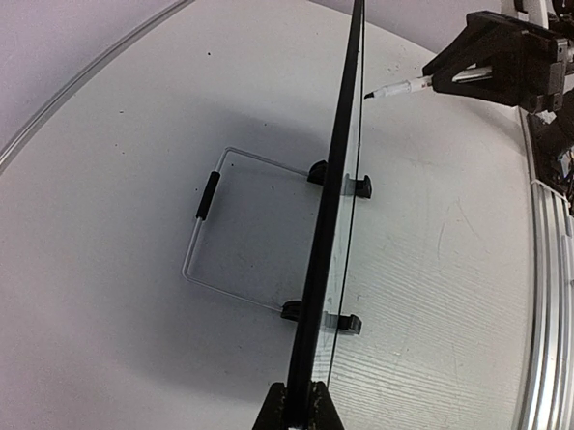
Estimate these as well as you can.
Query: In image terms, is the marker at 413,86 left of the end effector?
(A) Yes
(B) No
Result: (B)
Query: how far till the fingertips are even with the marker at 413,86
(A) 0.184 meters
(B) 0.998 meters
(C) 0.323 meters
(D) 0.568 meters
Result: (A)
